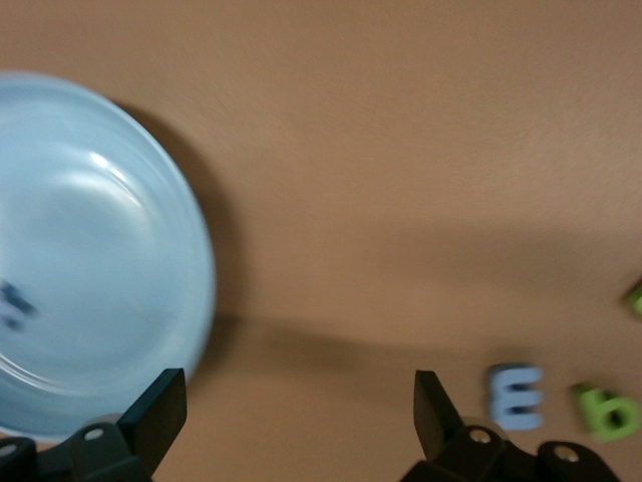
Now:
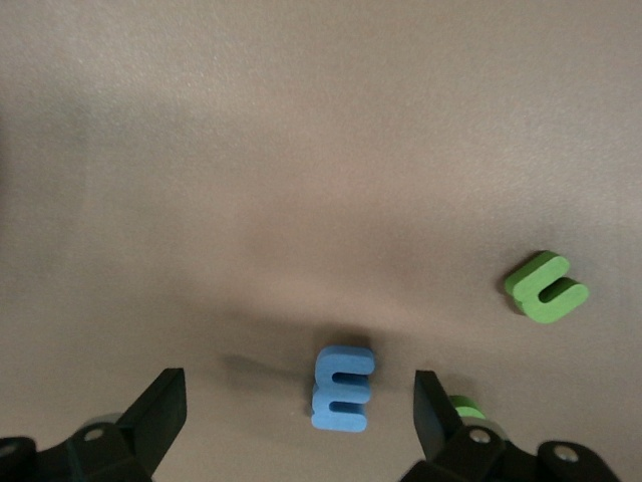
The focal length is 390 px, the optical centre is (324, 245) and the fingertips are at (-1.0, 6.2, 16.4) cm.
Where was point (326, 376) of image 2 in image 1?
[501, 387]
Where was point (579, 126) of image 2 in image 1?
out of view
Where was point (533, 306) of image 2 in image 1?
out of view
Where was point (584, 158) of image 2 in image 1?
out of view
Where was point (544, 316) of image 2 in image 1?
out of view
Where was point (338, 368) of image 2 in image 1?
[511, 380]
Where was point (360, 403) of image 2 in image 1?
[533, 405]
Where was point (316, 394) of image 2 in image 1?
[494, 402]
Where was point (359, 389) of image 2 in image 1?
[530, 394]
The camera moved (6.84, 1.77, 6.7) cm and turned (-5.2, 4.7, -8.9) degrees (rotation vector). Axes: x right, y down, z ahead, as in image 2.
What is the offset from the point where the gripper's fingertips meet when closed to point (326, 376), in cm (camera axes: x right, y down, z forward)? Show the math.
In image 1: (501, 387)
Lens distortion: small
Corrected for the turn = (501, 387) rotated by (5.2, -4.7, 8.9) degrees = (439, 366)
Shift in x = 439 − 326 = 113 px
Pixels from centre = 439 − 324 = 115 px
Depth = (focal length × move right − pixels from centre × move ahead) / shift = (390 × 6.84 − 115 × 6.7) / 113 = (2667.6 − 770.5) / 113 = 1897.1 / 113 = 16.8 cm
Right of the camera = (x − centre x) × depth / focal length = (326 − 324) × 16.8 / 390 = 0.1 cm
Down from the camera = (y − centre y) × depth / focal length = (376 − 245) × 16.8 / 390 = 5.6 cm
From the fingertips = (right, down, depth) − fingertips = (0.1, 5.6, 16.8) − (-1.0, 6.2, 16.4) = (1.1, -0.6, 0.4) cm
If I closed now, would that point be between the fingertips? yes
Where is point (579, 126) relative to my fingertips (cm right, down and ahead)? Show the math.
In image 1: out of view, so can't triangulate
Estimated depth ≈ 14.4 cm
Right of the camera = (x − centre x) × depth / focal length = (579 − 324) × 14.4 / 390 = 9.4 cm
Down from the camera = (y − centre y) × depth / focal length = (126 − 245) × 14.4 / 390 = -4.4 cm
From the fingertips = (right, down, depth) − fingertips = (9.4, -4.4, 14.4) − (-1.0, 6.2, 16.4) = (10.4, -10.6, -2.0) cm
If I closed now, would that point be between the fingertips? no
